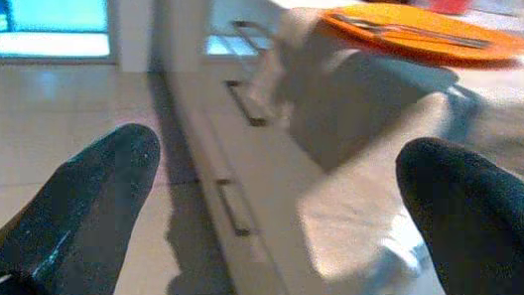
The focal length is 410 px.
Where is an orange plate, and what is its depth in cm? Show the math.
Pixel: (421, 35)
Edges: (332, 9), (512, 61)
Apparent size = √((512 - 332)² + (61 - 9)²) = 187 px
True size ≈ 19.9 cm
Distance = focal length · true size / apparent size = 410 · 19.9 / 187 = 43.6 cm
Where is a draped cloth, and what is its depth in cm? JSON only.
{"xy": [361, 94], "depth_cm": 37.2}
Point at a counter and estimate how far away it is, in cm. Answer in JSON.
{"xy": [518, 83], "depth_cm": 35.3}
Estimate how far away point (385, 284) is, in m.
0.404
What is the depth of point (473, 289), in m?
0.075
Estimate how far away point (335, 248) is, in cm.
29.2
